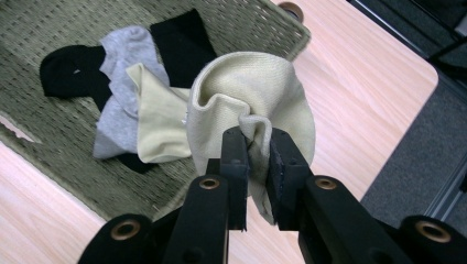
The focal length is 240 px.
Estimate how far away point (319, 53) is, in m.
0.366
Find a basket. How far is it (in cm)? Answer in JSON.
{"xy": [44, 25], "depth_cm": 34.0}
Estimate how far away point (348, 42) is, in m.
0.372
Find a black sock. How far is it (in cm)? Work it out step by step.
Position in the image: (178, 34)
Endpoints: (163, 59), (209, 42)
Span in pixels = sqrt((209 - 163)^2 + (59 - 42)^2) = 49 px
True span: about 7.1 cm
Depth = focal length * true span / span in pixels = 240 * 7.1 / 49 = 34.8 cm
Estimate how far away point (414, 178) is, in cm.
99.9
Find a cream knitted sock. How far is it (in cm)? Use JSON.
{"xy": [248, 95], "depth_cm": 11.4}
